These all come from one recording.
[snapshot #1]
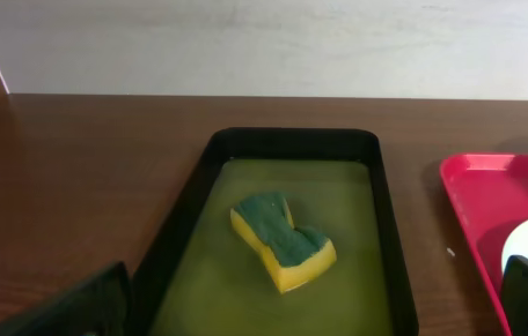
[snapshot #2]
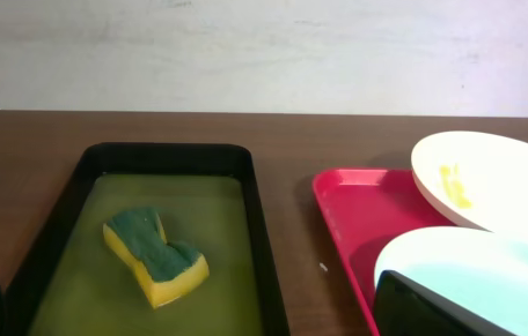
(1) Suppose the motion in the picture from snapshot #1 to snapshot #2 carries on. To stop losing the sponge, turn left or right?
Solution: left
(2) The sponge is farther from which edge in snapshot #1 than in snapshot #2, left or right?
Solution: left
